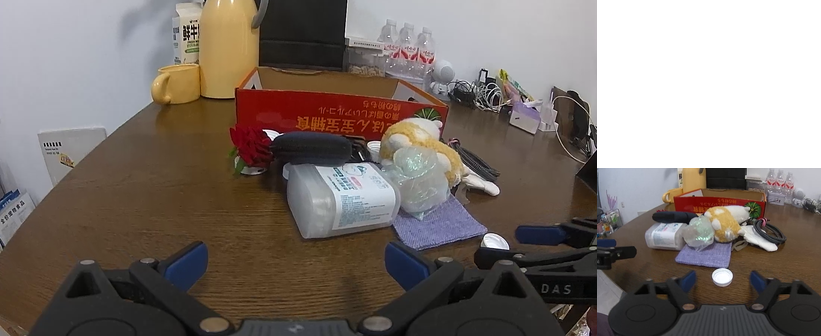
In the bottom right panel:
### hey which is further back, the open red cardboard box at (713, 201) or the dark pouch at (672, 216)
The open red cardboard box.

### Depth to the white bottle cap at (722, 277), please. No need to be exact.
Approx. 17 centimeters.

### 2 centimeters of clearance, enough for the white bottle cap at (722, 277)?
No.

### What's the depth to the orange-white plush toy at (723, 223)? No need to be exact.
Approx. 22 centimeters.

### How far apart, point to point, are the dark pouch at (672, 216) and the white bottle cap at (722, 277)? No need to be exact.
Approx. 17 centimeters.

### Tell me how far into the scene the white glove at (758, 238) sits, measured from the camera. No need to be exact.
Approx. 24 centimeters.

